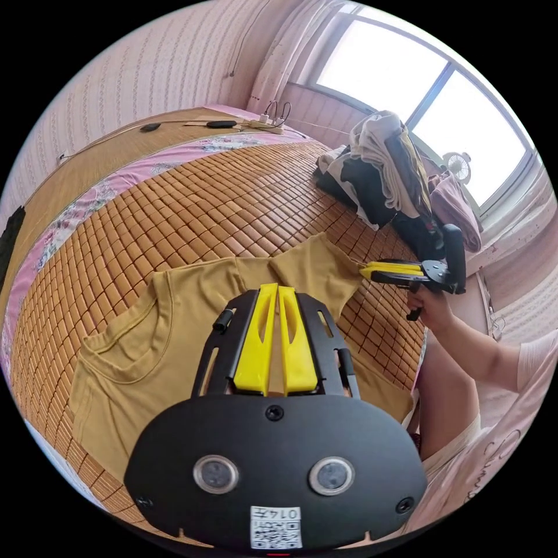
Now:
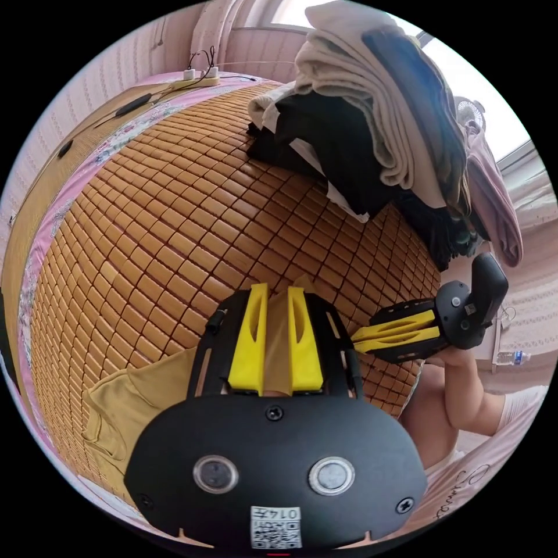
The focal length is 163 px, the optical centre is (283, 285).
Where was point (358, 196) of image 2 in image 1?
[373, 213]
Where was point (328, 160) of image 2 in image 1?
[360, 193]
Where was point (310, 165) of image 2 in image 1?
[348, 197]
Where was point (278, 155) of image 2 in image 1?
[332, 188]
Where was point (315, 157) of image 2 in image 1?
[353, 192]
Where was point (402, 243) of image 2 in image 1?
[399, 248]
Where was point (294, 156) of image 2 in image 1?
[341, 190]
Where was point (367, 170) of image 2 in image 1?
[378, 199]
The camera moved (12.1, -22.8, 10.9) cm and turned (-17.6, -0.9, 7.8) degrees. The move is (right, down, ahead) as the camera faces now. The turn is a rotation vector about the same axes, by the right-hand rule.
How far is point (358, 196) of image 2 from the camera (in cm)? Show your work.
In image 1: (373, 213)
Lens distortion: too large to triangulate
Estimated depth ≈ 22.1 cm
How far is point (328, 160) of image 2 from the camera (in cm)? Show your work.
In image 1: (360, 193)
Lens distortion: too large to triangulate
Estimated depth ≈ 18.4 cm
